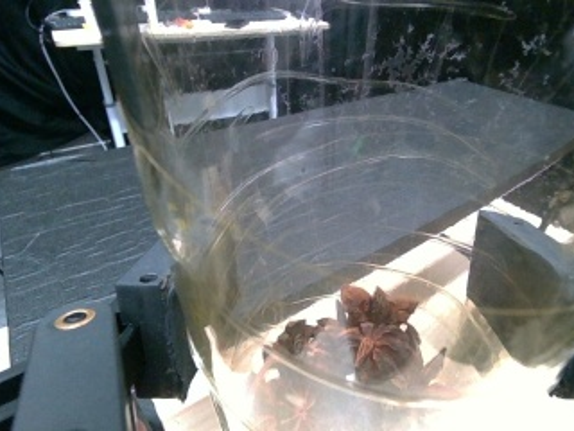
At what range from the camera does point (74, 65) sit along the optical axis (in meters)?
1.789

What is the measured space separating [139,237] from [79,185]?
7.6 centimetres

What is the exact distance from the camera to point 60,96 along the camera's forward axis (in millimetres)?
1848

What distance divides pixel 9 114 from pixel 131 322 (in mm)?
2137

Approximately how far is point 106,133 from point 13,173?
1920 mm

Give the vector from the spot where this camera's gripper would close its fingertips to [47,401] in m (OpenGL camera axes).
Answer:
(-0.050, -0.017, 0.059)

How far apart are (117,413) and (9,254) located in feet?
0.602

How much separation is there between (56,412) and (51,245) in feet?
0.576

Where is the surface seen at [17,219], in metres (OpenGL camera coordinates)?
(-0.145, -0.002, -0.222)

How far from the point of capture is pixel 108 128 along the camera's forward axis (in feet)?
6.539

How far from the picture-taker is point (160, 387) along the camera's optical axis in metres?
0.078

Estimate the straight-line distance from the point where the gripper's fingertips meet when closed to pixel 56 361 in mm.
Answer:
76

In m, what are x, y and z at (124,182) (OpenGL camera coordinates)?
(-0.103, 0.021, -0.259)

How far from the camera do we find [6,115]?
1802mm

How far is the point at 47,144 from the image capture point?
193.4cm

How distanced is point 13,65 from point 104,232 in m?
1.935

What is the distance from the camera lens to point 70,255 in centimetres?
19.6

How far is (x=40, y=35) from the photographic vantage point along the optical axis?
1.656 metres

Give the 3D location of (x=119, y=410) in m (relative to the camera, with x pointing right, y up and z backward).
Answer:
(-0.021, -0.025, -0.052)

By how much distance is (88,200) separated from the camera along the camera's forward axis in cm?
24.0
